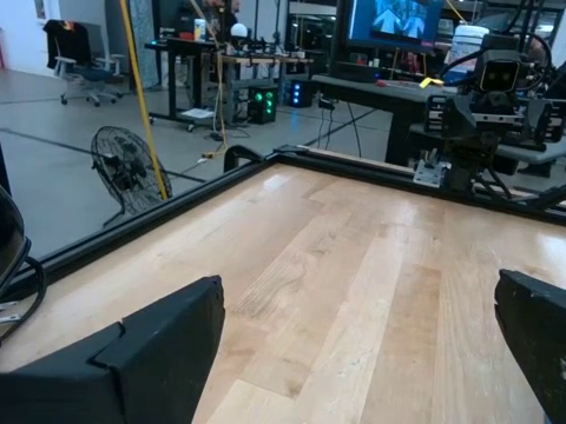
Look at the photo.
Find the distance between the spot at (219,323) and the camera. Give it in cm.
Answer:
10.4 centimeters
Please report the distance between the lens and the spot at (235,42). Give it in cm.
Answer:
390.6 centimeters
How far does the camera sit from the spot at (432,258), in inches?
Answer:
19.0 inches
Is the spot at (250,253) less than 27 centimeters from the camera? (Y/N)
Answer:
N
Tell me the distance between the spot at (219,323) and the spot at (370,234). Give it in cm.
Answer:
45.4 centimeters
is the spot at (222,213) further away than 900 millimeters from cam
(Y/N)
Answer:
N
